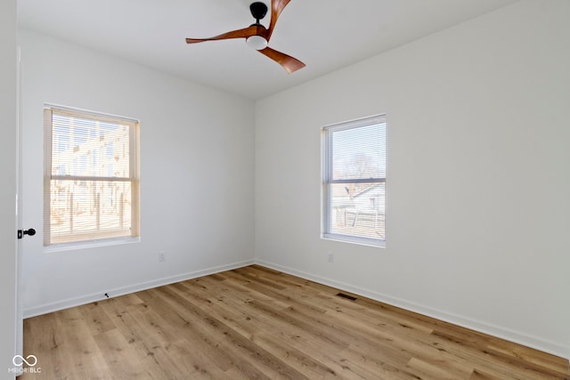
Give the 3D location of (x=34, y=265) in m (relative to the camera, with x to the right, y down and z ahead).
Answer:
(-2.50, 0.76, 2.80)

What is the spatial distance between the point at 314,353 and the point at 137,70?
3688mm

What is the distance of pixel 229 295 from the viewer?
133 inches

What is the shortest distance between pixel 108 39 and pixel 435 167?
3.62 m

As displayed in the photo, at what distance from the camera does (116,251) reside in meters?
3.34

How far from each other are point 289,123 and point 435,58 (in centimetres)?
207

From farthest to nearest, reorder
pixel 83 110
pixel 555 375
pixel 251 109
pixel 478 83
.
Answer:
pixel 251 109, pixel 83 110, pixel 478 83, pixel 555 375

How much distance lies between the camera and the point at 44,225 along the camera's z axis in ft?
9.46

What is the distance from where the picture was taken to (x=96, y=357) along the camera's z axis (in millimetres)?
2107

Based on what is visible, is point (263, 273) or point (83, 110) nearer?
point (83, 110)

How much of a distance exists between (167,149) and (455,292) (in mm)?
3704

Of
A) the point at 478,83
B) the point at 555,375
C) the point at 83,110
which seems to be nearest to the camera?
the point at 555,375

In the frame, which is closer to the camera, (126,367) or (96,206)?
(126,367)

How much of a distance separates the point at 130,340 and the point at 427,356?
7.81 feet

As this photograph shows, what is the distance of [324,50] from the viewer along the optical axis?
3.13m

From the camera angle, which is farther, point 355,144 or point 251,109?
point 251,109

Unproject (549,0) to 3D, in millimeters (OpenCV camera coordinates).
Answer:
(2080, -1489, 2199)

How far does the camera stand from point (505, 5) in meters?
2.38

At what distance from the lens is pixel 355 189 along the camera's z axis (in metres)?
3.56

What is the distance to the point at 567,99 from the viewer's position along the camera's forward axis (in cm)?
213

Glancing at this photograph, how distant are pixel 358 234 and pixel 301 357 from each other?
5.82 ft

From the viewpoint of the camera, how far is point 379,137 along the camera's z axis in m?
3.31

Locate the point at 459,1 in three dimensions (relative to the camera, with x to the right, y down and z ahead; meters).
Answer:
(1.44, -1.56, 2.32)
